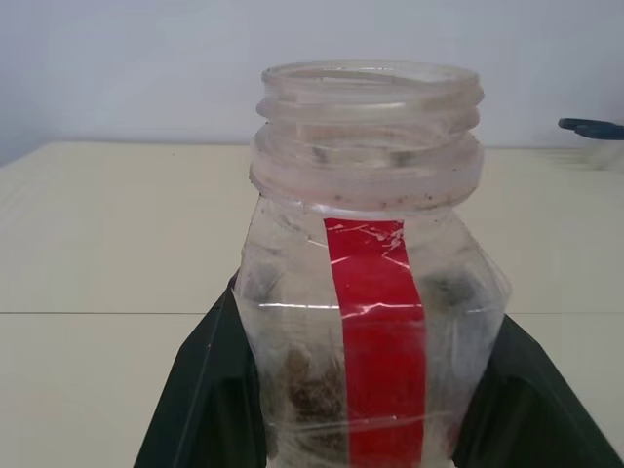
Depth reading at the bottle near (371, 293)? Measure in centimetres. Roughly 6.4 centimeters
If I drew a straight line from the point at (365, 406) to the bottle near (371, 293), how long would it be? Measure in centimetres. Roughly 1.8 centimeters
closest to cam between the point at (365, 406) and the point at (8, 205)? The point at (365, 406)
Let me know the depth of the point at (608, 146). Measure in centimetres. Roughly 52.7 centimeters
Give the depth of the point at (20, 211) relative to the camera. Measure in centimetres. Roughly 39.3 centimeters
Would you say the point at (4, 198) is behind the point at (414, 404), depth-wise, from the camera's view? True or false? True
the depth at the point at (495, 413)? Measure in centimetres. Roughly 6.4 centimeters
